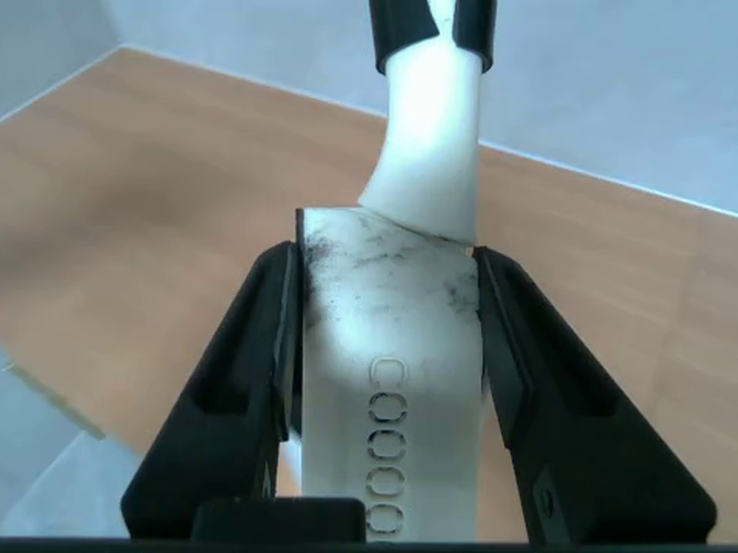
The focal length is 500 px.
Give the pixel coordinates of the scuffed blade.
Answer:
[392,354]

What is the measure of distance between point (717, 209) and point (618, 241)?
125 mm

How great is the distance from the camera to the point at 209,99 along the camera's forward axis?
89.0 centimetres

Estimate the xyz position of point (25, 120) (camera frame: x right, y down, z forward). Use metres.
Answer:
(-0.645, -0.293, 0.913)

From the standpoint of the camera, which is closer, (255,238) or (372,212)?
(372,212)

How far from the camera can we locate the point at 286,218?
2.149 ft

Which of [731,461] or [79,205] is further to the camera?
[79,205]

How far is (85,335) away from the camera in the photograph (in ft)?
1.927

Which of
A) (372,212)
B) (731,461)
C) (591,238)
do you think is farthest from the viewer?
(591,238)

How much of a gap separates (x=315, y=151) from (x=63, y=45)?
1.817 feet

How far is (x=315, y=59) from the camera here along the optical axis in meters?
0.790

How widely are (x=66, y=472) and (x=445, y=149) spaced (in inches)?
59.99

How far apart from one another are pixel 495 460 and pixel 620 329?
205 mm

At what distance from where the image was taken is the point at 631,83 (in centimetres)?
55.2

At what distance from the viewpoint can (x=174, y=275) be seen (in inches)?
24.88

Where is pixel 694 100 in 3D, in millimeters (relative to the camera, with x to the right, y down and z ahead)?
(337, -183, 529)

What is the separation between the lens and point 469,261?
0.123m

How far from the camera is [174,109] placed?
0.881 metres
